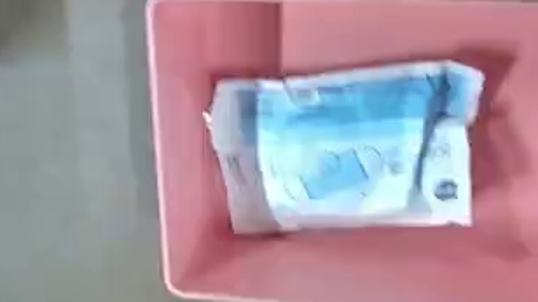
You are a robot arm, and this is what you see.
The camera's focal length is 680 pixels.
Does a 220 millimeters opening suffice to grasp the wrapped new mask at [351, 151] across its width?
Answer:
Yes.
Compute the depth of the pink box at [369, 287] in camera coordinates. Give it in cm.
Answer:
Estimated at 54.5 centimeters.
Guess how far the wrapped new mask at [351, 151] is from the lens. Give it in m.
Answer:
About 0.565 meters from the camera.
